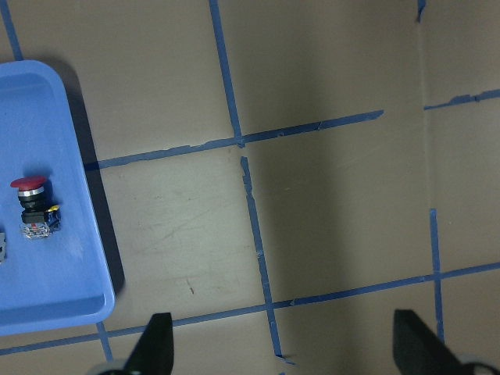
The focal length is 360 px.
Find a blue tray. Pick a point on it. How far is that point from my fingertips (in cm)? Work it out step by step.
Where the fingertips would meet: at (280, 318), depth ≈ 16.0 cm
Blue tray: at (56, 285), depth ≈ 49.2 cm
Ahead = object depth − fingertip depth = 49.2 − 16.0 = 33.2 cm
Right of the fingertips ≈ -28.1 cm
Down from the fingertips ≈ 7.6 cm
Total distance = √(ahead² + right² + down²) = √(33.2² + (-28.1)² + 7.6²) = 44.2 cm
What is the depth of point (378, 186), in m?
0.480
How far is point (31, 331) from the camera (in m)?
0.482
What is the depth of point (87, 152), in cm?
45.6
